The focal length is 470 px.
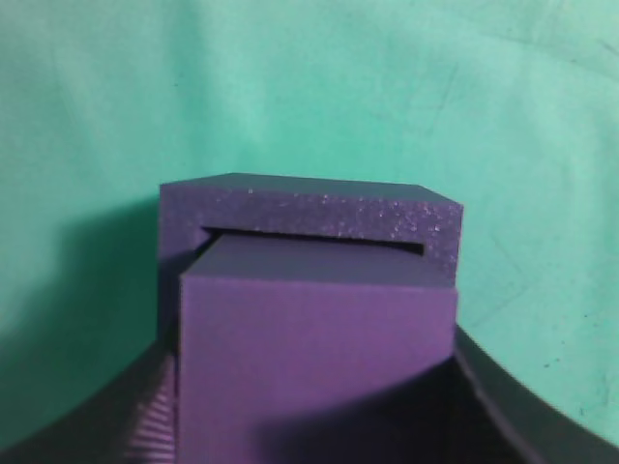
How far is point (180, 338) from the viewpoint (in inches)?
3.52

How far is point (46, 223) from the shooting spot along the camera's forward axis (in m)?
0.23

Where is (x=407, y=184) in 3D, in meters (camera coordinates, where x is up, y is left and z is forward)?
(0.013, -0.042, 0.206)

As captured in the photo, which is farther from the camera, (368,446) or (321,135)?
(321,135)

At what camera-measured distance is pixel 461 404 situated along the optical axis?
0.09 meters

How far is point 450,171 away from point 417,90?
0.123 ft

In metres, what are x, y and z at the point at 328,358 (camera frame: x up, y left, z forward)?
(-0.027, -0.003, 0.090)

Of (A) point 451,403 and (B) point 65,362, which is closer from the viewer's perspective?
(A) point 451,403

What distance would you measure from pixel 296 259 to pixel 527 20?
0.16m

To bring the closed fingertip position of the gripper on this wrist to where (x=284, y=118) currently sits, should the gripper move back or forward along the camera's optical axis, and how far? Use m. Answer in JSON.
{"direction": "forward", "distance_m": 0.087}

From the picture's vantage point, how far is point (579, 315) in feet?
0.69

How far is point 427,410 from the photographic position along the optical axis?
0.303ft

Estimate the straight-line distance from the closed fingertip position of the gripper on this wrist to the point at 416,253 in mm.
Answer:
33

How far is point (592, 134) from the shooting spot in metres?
0.20

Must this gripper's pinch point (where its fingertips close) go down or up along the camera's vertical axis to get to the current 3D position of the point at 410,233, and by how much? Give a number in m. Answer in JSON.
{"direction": "up", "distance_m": 0.021}

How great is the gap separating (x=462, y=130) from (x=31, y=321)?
220 mm

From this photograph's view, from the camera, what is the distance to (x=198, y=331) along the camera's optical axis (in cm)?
8.8

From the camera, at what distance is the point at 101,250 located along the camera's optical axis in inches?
8.81

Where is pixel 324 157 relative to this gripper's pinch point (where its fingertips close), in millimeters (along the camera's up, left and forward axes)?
(51, -7, 87)

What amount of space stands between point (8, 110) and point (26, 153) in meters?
0.02

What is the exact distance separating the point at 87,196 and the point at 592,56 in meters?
0.23

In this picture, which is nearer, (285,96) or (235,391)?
(235,391)

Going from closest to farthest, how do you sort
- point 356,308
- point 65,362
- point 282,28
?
point 356,308
point 282,28
point 65,362

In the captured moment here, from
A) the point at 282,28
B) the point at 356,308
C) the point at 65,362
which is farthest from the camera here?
the point at 65,362

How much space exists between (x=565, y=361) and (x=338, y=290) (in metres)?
0.17

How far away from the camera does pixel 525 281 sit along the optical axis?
0.21 m

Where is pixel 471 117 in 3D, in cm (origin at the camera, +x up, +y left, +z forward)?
(4.1, -6.8, 20.3)
